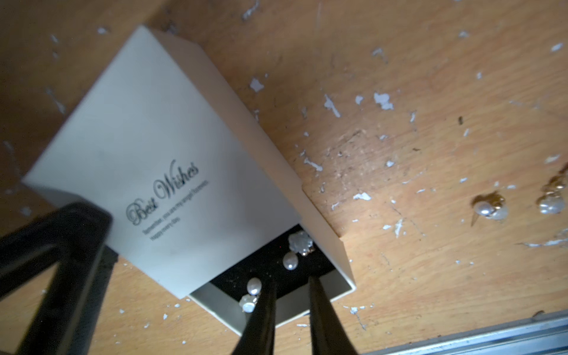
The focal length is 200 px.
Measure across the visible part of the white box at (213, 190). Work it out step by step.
Real size ≈ 13.4 cm
Opposite edges: (85, 95), (350, 292)
Size in the image = √((350 − 85)² + (292 − 95)²) = 330 px
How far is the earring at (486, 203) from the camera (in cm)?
10.8
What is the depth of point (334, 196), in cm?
11.7
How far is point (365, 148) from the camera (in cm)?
10.5
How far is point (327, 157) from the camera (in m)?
0.107
